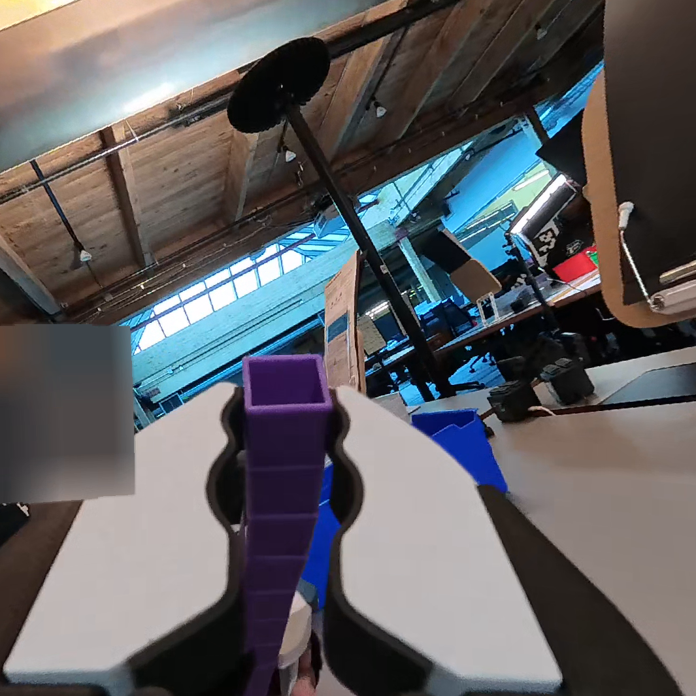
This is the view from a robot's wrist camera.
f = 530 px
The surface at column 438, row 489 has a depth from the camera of 4 inches.
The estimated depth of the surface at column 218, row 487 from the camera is 4 inches.
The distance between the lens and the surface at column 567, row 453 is 25 inches.
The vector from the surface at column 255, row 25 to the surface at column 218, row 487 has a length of 118 inches.
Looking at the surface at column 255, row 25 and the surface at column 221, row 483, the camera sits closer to the surface at column 221, row 483.
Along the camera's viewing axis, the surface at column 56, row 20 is 93 inches out.
